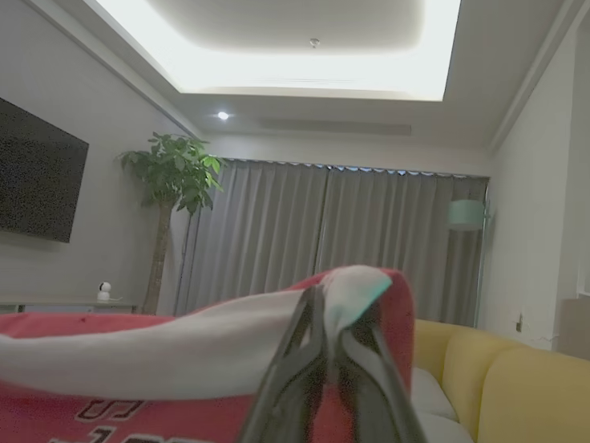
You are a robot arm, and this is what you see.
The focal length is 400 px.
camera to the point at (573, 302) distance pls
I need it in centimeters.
It's roughly 141 cm from the lens.
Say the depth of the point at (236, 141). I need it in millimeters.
Close to 4365 mm.
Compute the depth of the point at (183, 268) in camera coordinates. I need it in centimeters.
Depth: 425 cm.
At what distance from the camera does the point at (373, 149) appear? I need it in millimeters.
The camera is 3969 mm from the point at (373, 149).
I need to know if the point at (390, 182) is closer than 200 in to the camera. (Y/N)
Y
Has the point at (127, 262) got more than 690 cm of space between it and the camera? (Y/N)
N
